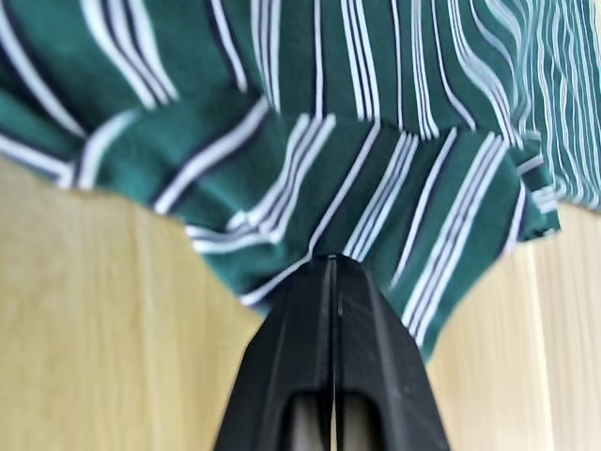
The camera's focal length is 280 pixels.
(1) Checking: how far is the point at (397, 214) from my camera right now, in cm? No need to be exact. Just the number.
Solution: 12
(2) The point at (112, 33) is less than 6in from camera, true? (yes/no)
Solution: yes
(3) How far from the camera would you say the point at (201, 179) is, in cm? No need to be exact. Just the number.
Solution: 9
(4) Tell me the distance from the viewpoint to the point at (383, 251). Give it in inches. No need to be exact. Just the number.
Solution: 4
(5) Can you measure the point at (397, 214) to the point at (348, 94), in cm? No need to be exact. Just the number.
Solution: 5
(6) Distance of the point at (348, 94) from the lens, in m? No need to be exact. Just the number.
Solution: 0.11
